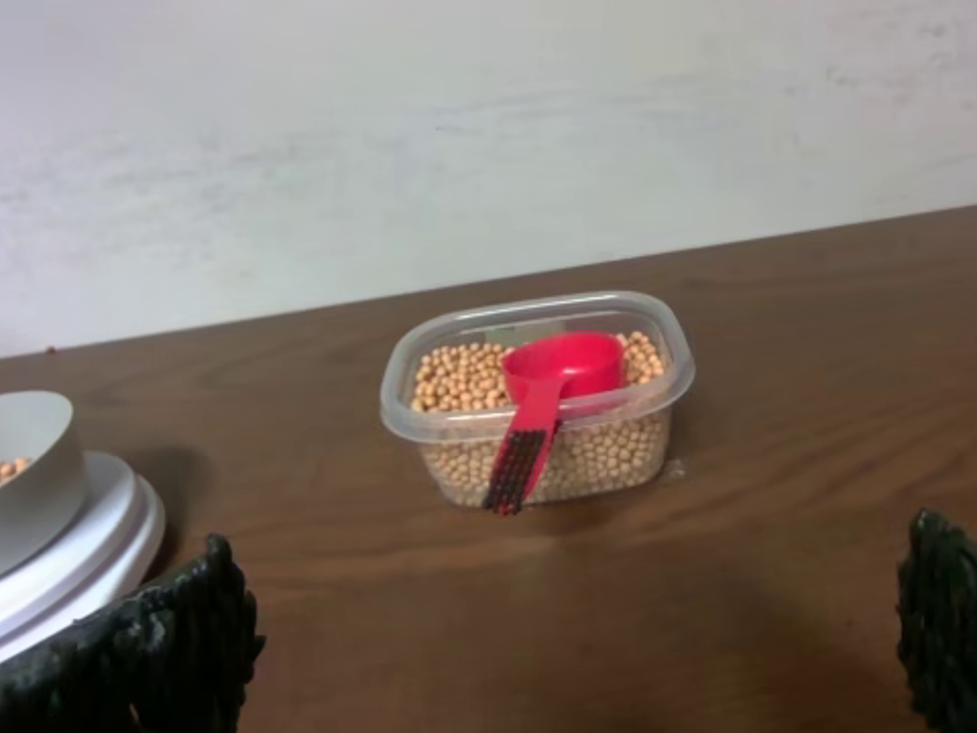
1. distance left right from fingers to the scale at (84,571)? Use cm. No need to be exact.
Best guess: 22 centimeters to the left.
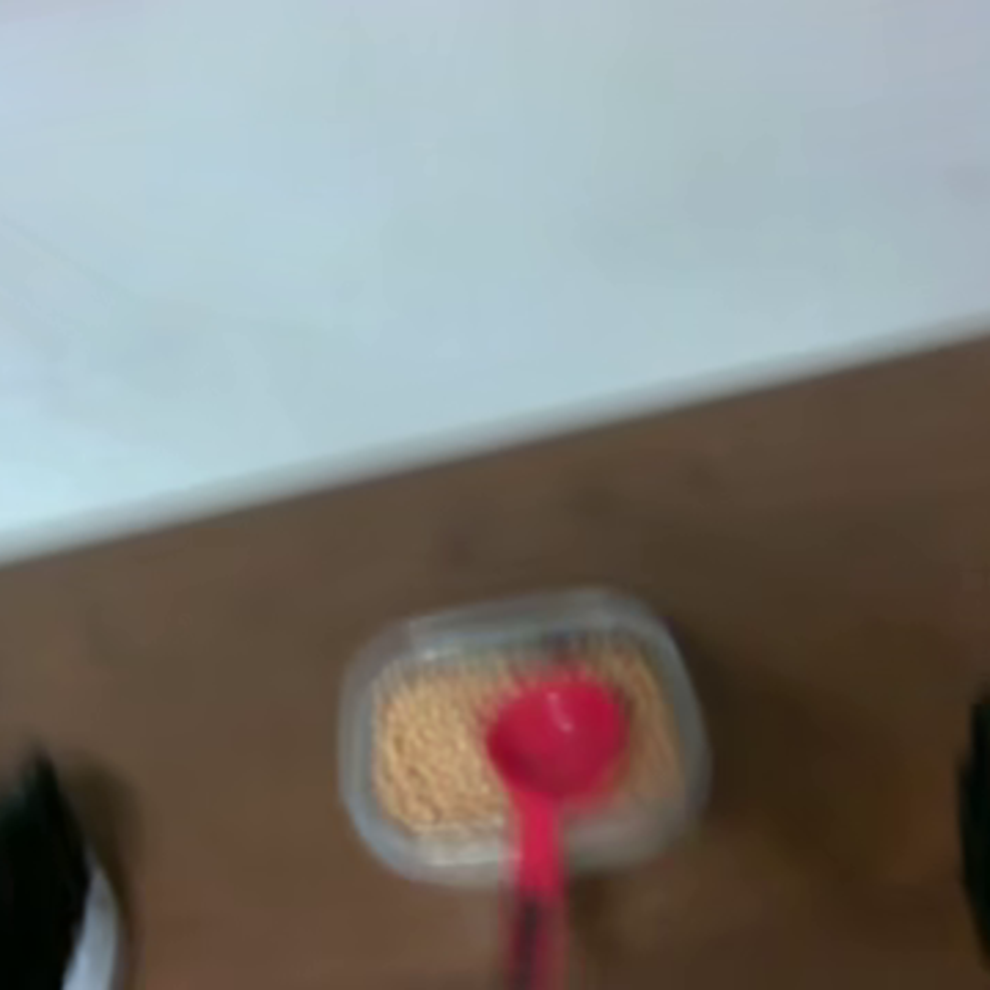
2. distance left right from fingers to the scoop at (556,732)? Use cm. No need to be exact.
Best guess: 3 centimeters to the right.
